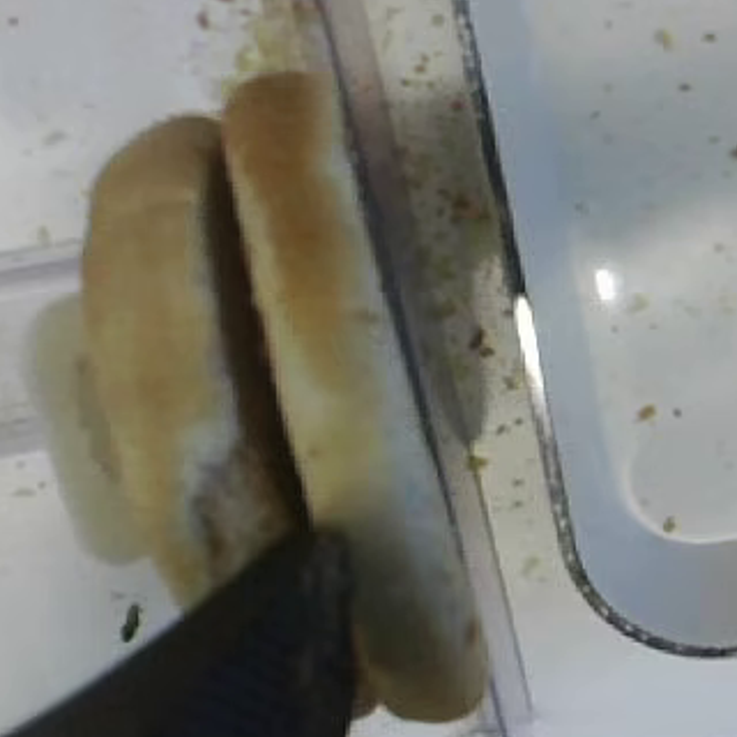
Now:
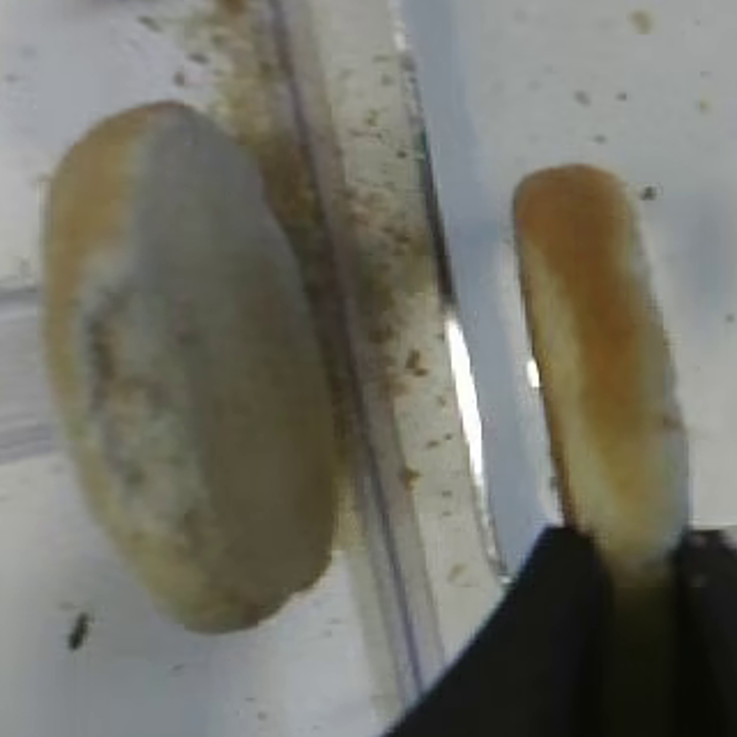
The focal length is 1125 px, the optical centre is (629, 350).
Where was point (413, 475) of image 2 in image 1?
[481, 463]
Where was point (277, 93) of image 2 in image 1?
[313, 36]
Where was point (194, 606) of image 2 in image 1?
moved
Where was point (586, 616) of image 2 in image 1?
on the gripper
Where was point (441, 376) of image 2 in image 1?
[508, 356]
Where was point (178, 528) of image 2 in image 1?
moved
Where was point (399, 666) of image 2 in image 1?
hidden
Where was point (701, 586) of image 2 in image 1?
on the gripper
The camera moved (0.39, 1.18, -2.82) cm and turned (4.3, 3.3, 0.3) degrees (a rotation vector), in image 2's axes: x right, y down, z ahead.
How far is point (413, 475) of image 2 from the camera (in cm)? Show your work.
Same point in image 1: (481, 463)
Lens distortion: small
With the camera's turn undone = (481, 463) rotated by (-4.3, -3.3, -0.3) degrees = (413, 552)
Shift in y = 552 − 475 = 77 px
Pixels from centre = 552 − 350 = 202 px
Depth = (focal length × move down − pixels from centre × move ahead) ÷ shift = (1125 × 1.18 − 202 × (-2.82)) ÷ 77 = (1327.5 − (-569.64)) ÷ 77 = 1897.14 ÷ 77 = 24.6 cm
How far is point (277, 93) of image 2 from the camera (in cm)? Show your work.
Same point in image 1: (313, 36)
Lens distortion: small
With the camera's turn undone = (313, 36) rotated by (-4.3, -3.3, -0.3) degrees = (247, 122)
Shift in x = 247 − 277 = -30 px
Pixels from centre = 247 − 629 = -382 px
Depth = (focal length × move right − pixels from centre × move ahead) ÷ shift = (1125 × 0.39 − (-382) × (-2.82)) ÷ (-30) = (438.75 − 1077.24) ÷ (-30) = -638.49 ÷ (-30) = 21.3 cm
